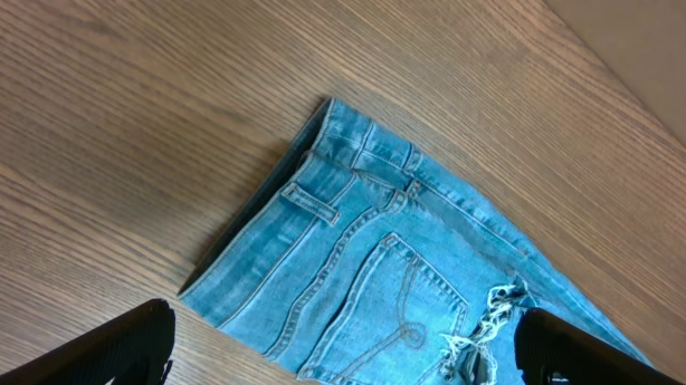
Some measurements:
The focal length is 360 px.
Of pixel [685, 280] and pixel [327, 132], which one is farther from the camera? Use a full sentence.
Depth comparison of pixel [327, 132] and pixel [685, 280]: the farther is pixel [685, 280].

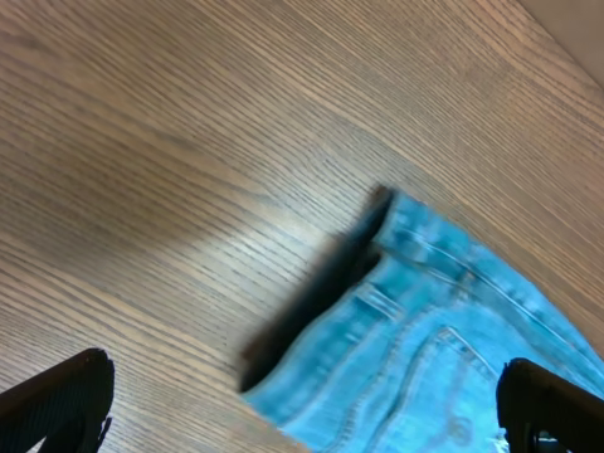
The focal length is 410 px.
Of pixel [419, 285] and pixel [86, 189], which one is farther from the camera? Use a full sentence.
Depth comparison of pixel [86, 189] and pixel [419, 285]: the farther is pixel [419, 285].

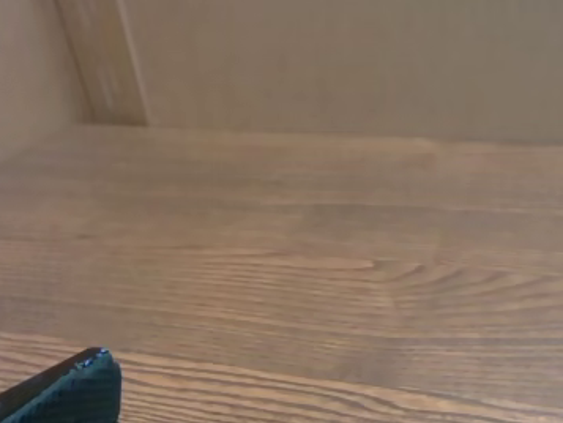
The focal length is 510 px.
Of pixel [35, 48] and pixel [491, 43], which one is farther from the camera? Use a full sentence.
Depth comparison of pixel [491, 43] and pixel [35, 48]: the farther is pixel [35, 48].

